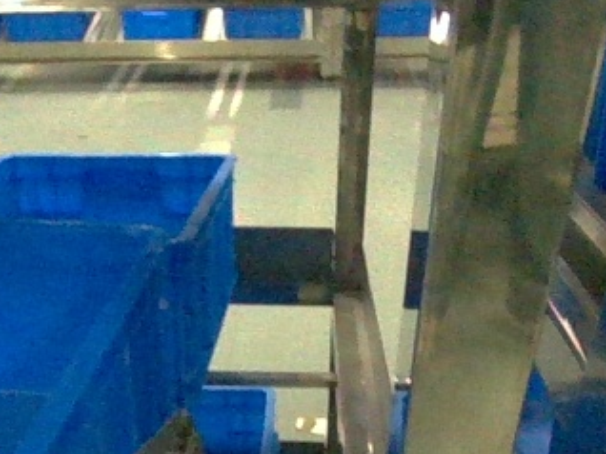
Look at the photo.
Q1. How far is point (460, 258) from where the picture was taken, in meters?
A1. 0.216 meters

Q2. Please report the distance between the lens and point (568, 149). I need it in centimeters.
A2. 20.1 centimeters

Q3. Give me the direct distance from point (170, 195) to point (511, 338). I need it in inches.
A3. 33.4 inches

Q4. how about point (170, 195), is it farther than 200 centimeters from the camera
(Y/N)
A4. N

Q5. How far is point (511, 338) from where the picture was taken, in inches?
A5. 9.0 inches

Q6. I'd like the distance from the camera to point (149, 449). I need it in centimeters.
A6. 8.5 centimeters

